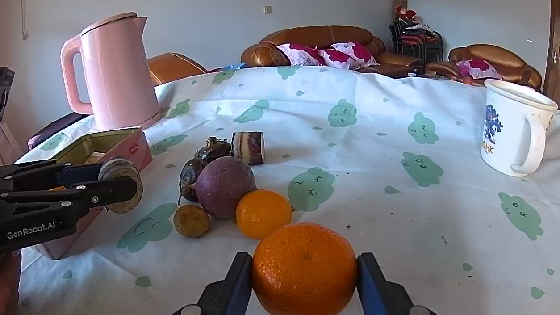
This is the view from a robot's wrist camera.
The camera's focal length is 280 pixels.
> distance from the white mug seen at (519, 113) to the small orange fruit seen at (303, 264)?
10.8 inches
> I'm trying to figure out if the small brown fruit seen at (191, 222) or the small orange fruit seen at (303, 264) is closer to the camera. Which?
the small orange fruit
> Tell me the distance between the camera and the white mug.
8.4 inches
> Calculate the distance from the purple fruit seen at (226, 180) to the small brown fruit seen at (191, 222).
1.7 inches
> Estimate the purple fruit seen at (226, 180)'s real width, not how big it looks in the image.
1.9 inches
